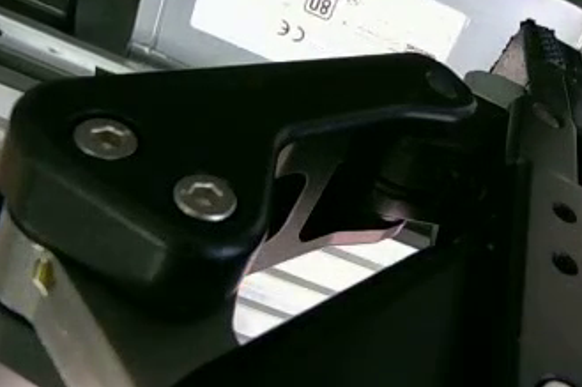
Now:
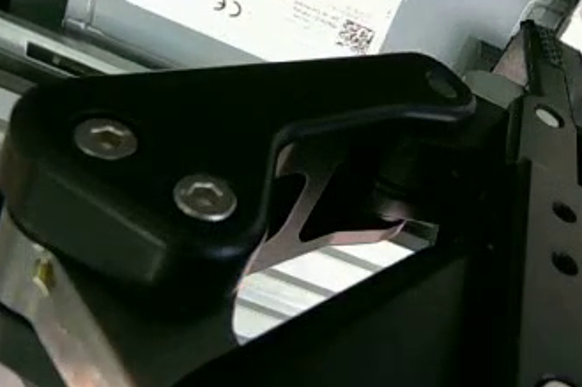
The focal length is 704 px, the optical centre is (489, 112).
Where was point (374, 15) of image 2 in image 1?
[435, 40]
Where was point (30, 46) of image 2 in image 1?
[97, 70]
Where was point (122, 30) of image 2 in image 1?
[186, 54]
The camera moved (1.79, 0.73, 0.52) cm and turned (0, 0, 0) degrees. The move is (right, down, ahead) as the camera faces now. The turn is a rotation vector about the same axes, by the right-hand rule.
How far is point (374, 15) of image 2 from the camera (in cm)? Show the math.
Match in image 1: (435, 40)
Lens distortion: small
Without the rotation = (435, 40) rotated by (0, 0, 0) degrees = (435, 40)
Disparity in x = 435 − 374 = 61 px
Pixels from centre = 435 − 489 = -54 px
Depth = (focal length × move right − pixels from centre × move ahead) ÷ disparity = (704 × 1.79 − (-54) × 0.52) ÷ 61 = (1260.16 − (-28.08)) ÷ 61 = 1288.24 ÷ 61 = 21.1 cm
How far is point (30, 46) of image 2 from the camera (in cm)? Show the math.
Match in image 1: (97, 70)
Lens distortion: too large to triangulate
Depth ≈ 21.4 cm
